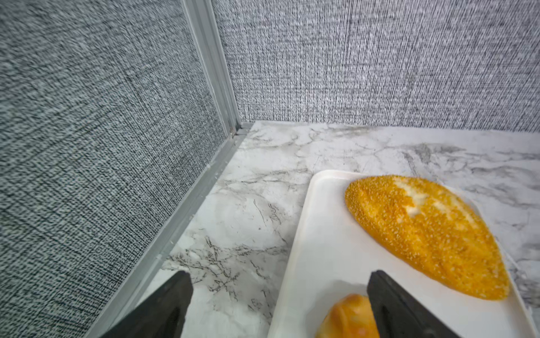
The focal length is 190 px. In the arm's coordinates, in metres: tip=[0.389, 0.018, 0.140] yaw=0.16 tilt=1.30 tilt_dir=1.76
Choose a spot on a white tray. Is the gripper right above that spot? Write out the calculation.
White tray: at (336, 255)
Spot straight below the gripper: (288, 333)
Offset right in the image: about 0.062 m
Offset up in the image: about 0.070 m
Image right, in the arm's axes = (cos(yaw), sin(yaw)) = (cos(0.16), sin(0.16)) = (0.987, 0.159)
Image up, in the arm's axes = (-sin(yaw), cos(yaw)) = (-0.159, 0.987)
Move = offset right * image right + offset up * image up = 0.062 * (0.987, 0.159) + 0.070 * (-0.159, 0.987) = (0.050, 0.079) m
Target = tip + move = (0.389, 0.018) + (0.050, 0.079) = (0.439, 0.097) m
Length of the move = sqrt(0.050^2 + 0.079^2) = 0.093 m
Lined up (within 0.02 m)? 0.093 >= 0.02, so no
